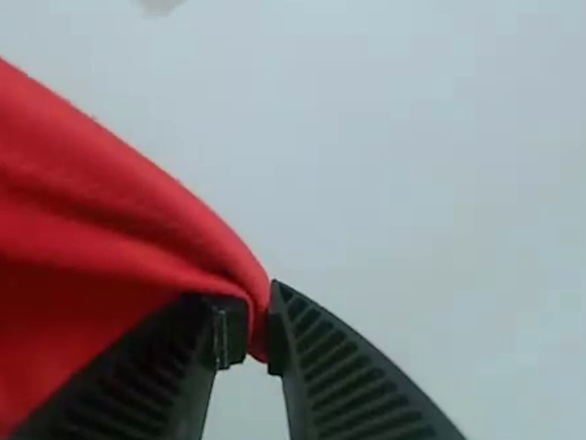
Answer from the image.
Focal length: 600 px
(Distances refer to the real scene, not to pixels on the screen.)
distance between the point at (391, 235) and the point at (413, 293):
4.6 centimetres
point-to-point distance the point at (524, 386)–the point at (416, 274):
12.2 centimetres
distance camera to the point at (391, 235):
42.9 centimetres
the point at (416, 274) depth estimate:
43.4 centimetres
